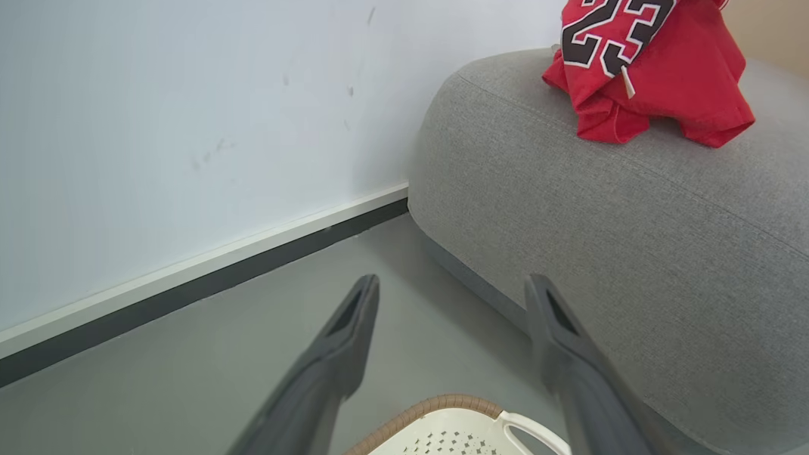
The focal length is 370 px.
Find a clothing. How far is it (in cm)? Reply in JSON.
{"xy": [645, 75], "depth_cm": 31.6}
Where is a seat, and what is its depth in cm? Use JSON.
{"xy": [684, 289], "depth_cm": 32.9}
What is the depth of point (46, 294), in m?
0.353
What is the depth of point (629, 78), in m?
0.318
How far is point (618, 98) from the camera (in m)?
0.326
